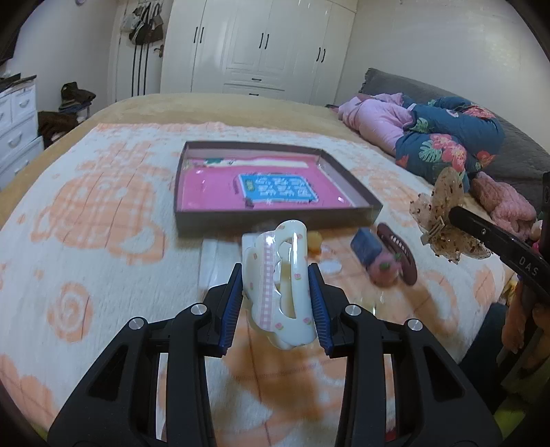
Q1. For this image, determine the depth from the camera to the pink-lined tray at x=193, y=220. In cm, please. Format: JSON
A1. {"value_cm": 21.5}

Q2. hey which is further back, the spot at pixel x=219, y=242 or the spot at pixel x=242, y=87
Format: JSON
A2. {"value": "spot at pixel x=242, y=87"}

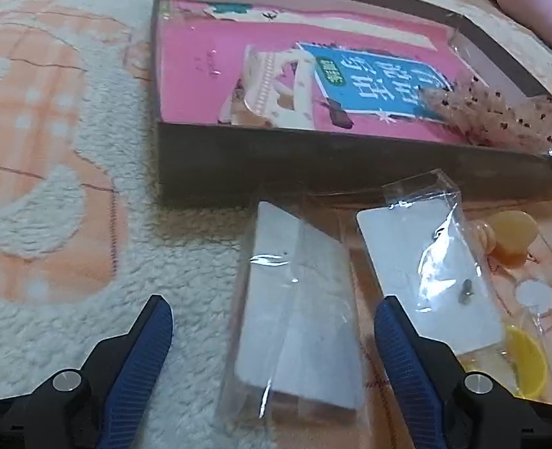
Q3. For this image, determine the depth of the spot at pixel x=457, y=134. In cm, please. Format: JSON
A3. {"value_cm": 22.9}

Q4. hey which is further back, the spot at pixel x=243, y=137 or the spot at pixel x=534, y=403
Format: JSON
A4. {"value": "spot at pixel x=243, y=137"}

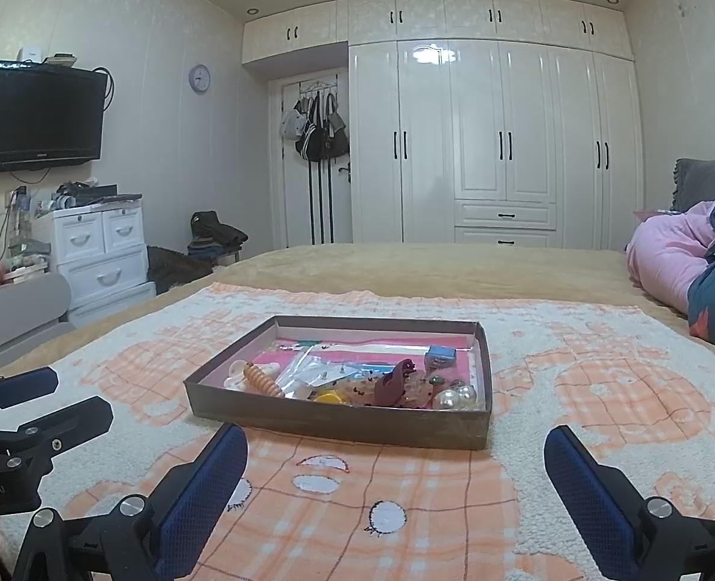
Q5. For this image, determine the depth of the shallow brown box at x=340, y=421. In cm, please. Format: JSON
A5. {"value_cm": 30.1}

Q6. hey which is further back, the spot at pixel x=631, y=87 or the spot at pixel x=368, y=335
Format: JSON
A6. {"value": "spot at pixel x=631, y=87"}

